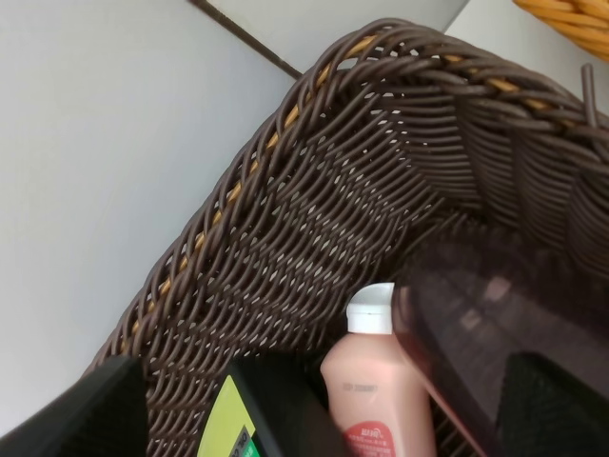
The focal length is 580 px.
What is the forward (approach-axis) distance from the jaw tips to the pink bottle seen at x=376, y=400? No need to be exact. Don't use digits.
Eight centimetres
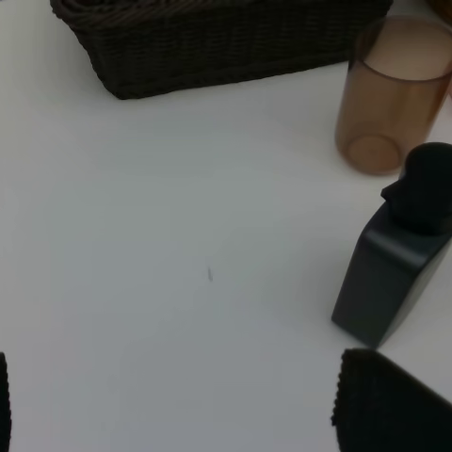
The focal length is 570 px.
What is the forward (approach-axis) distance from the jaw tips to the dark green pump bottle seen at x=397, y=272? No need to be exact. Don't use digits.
Fifteen centimetres
